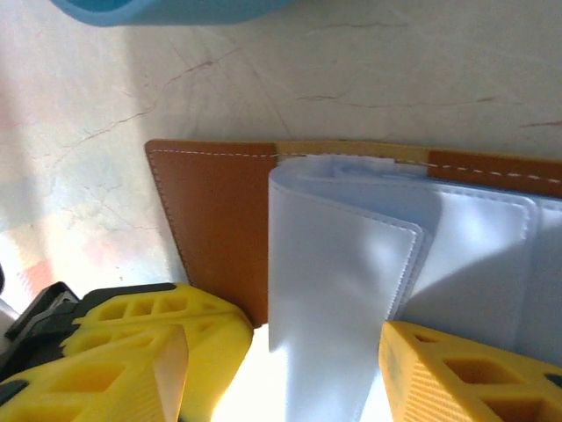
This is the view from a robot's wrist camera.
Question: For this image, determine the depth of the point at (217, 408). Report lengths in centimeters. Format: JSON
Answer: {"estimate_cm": 12.3}

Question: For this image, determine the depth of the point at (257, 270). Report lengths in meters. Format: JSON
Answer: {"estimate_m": 0.123}

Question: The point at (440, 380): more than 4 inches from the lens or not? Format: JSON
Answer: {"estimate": false}

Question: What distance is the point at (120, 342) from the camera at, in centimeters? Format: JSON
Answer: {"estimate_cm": 7.9}

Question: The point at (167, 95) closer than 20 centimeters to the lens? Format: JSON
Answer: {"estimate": true}

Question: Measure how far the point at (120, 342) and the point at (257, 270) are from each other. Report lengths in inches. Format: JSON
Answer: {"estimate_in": 2.1}

